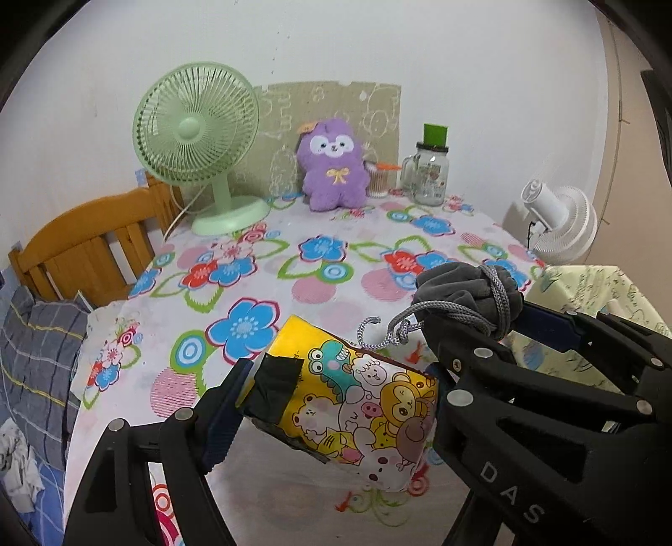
farther from camera (the surface at (278, 215) vs the surface at (535, 258)) - The surface at (278, 215)
3D dist the surface at (216, 239) to the surface at (155, 298) - 17.1 centimeters
far object the surface at (155, 298) vs the surface at (216, 239) - The surface at (216, 239)
nearer item, the surface at (287, 289) vs the surface at (426, 466) - The surface at (426, 466)
the surface at (354, 448) distance to camera - 8.2 centimeters
the surface at (278, 215)–the surface at (354, 448) distance - 48.2 centimeters
